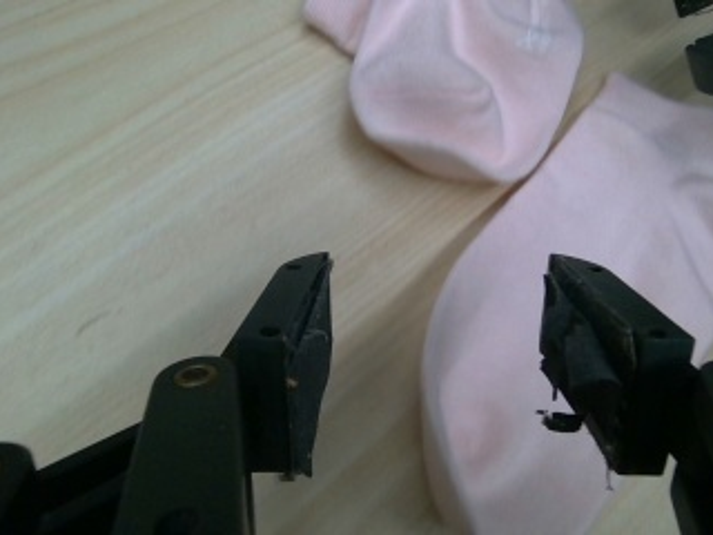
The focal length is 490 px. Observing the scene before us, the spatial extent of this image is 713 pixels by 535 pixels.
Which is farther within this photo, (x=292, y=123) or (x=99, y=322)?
(x=292, y=123)

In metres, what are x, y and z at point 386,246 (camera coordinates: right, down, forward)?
(0.010, -0.007, 0.150)

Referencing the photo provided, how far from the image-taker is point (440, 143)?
0.493 ft

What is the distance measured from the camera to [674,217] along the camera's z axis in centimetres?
16.3

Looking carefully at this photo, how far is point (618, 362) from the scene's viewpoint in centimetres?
7.1

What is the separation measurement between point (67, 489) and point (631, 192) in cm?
17.4

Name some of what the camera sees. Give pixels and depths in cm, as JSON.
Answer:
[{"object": "flat pink sock", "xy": [613, 203], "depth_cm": 16.1}]

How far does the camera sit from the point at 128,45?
0.159m

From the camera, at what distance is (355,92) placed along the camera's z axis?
148 mm

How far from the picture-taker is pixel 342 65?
16.7 cm

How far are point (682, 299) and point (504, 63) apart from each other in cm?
10.0

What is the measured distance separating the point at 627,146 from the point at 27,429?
0.201 meters

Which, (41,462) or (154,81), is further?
(154,81)

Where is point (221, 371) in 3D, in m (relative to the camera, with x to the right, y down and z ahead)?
(-0.019, 0.015, 0.070)

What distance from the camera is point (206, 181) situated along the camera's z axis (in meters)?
0.149

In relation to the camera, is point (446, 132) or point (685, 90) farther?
point (685, 90)

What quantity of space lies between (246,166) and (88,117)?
48mm

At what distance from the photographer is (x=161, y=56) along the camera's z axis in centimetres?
15.9
